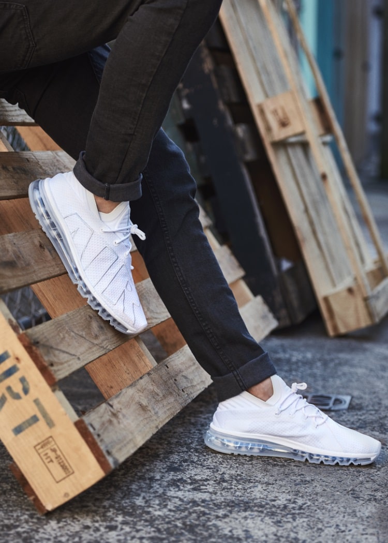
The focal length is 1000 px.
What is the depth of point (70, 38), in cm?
160.6
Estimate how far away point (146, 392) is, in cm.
175.5
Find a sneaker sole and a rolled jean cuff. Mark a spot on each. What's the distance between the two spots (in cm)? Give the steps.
Sneaker sole: at (278, 449), depth: about 180.5 cm
Rolled jean cuff: at (107, 187), depth: about 165.6 cm
Difference across the image: about 54.8 cm
Depth difference = 180.5 - 165.6 = 14.9 cm
Total distance = sqrt(difference across the image^2 + depth difference^2) = sqrt(54.8^2 + 14.9^2) = 56.8 cm
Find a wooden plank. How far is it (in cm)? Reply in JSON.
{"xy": [92, 337], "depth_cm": 171.5}
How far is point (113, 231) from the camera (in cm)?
171.3
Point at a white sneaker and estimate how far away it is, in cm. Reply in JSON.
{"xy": [286, 429], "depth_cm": 177.7}
